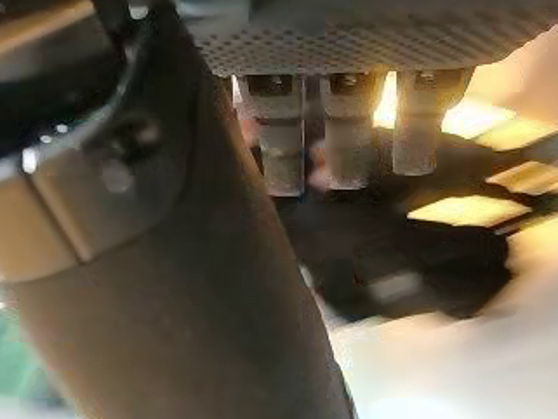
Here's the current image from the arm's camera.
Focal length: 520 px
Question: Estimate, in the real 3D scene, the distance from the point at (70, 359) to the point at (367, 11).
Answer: 5.6 cm

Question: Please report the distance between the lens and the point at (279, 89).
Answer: 12.2 cm

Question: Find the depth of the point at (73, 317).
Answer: 6.1 cm

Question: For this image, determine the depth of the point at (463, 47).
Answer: 7.7 cm

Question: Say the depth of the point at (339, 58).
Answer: 8.1 cm

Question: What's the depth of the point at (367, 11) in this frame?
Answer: 6.6 cm

